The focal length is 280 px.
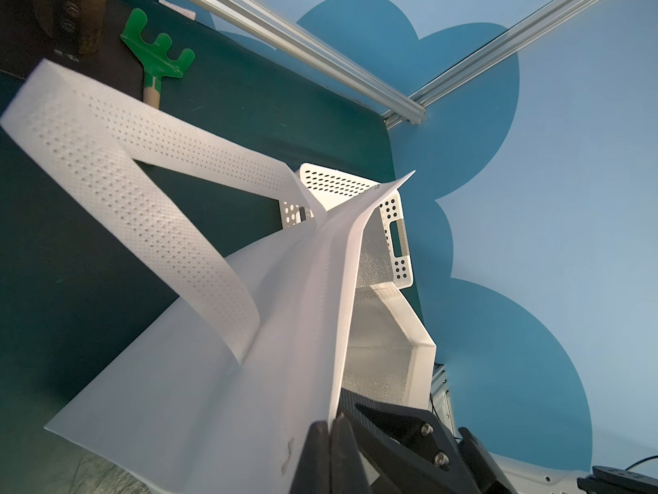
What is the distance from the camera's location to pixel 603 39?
22.07 inches

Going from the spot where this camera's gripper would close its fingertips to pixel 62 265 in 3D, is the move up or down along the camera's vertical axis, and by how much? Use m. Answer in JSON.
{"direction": "up", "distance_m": 0.038}

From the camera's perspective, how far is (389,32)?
568 mm

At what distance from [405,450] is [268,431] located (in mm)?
76

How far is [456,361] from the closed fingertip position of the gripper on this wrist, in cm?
83.4

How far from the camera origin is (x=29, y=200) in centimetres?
27.0

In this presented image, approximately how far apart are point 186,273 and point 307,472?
9.2cm

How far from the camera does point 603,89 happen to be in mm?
562

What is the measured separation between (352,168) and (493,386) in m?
0.66

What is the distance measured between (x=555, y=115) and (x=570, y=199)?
0.18m

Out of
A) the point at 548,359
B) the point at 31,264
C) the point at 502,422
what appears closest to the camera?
the point at 31,264

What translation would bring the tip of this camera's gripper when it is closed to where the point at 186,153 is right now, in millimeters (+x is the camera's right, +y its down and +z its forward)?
(-79, -102, 61)

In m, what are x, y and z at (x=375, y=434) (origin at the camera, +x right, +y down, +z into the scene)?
(0.024, 0.092, 0.139)

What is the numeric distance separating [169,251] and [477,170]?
0.78m

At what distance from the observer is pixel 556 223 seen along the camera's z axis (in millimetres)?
622

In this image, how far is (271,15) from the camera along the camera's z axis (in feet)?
1.50

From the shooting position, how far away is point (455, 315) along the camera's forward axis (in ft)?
2.58

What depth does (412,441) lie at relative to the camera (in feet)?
0.52

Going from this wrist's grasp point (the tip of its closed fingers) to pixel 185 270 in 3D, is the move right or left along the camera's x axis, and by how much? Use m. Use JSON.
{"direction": "left", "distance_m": 0.066}

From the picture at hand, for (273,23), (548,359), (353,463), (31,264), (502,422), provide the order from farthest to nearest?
(502,422), (548,359), (273,23), (31,264), (353,463)

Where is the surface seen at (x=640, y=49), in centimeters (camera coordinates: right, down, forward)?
(58.7, -34.8, 52.8)

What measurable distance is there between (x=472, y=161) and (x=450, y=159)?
58 mm

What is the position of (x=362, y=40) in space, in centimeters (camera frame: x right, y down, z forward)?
(6.9, -38.1, 57.1)

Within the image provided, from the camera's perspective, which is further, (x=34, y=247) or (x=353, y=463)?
(x=34, y=247)

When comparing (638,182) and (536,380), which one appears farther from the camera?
(536,380)

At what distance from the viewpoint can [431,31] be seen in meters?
0.59

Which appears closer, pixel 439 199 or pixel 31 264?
pixel 31 264
